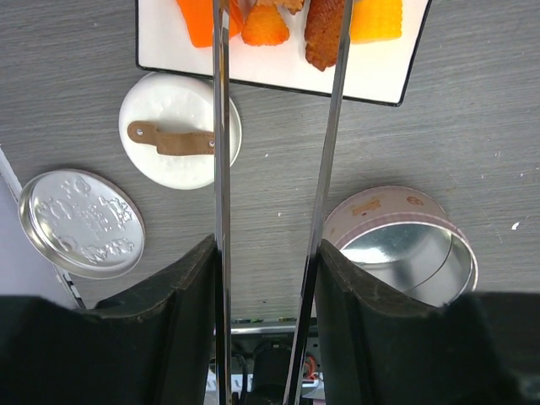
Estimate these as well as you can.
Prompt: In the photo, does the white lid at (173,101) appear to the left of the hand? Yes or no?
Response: Yes.

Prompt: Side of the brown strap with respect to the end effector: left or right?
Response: I'm going with left.

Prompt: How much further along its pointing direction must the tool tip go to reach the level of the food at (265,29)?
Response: Approximately 17.0 centimetres.

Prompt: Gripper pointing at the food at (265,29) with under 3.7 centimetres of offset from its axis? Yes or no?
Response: Yes.

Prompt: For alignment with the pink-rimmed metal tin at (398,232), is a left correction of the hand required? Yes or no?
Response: No.

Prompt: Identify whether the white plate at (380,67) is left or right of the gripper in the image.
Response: Right, that's it.

